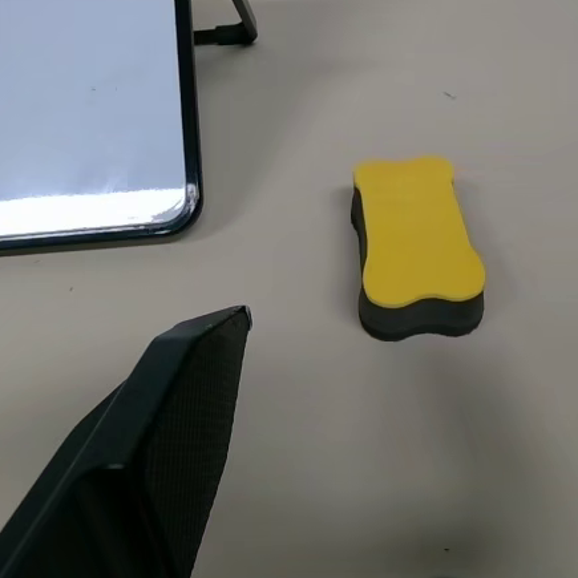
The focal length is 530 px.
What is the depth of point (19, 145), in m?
0.19
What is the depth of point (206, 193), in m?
0.20
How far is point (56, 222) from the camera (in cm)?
18.4
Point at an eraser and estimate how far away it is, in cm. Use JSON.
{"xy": [416, 243], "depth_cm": 16.2}
